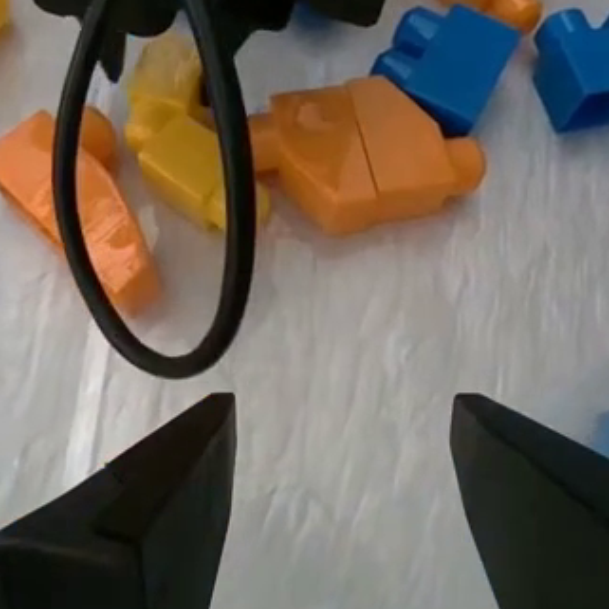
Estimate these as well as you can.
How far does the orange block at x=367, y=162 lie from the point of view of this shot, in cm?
Maybe 27.8 cm.

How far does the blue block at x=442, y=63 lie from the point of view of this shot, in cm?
Maybe 29.6 cm.

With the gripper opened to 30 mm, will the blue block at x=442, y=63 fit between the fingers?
Nope.

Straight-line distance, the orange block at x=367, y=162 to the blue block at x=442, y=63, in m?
They're about 0.068 m apart.

